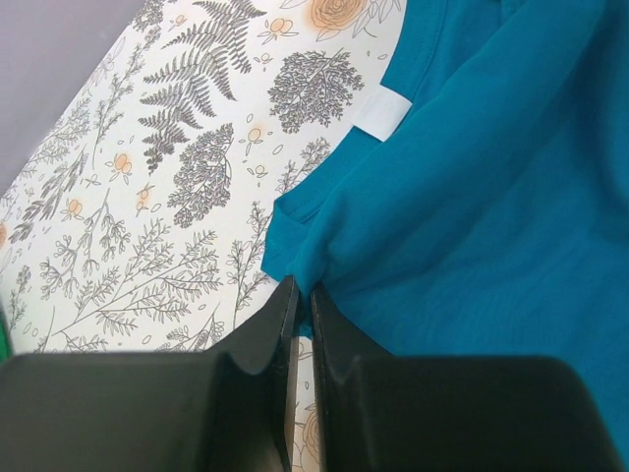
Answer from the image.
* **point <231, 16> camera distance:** 28.2 centimeters
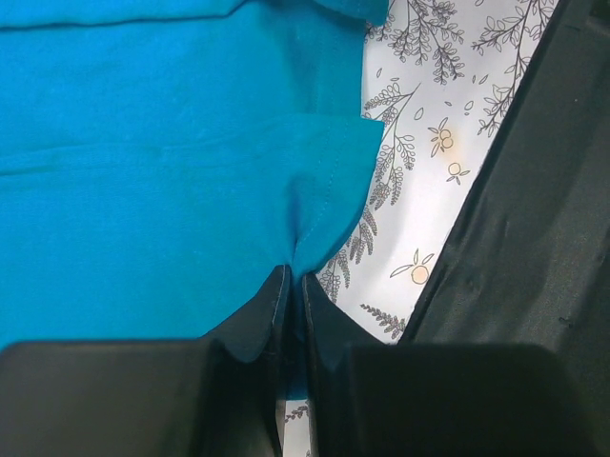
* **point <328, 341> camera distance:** 7.7 centimeters
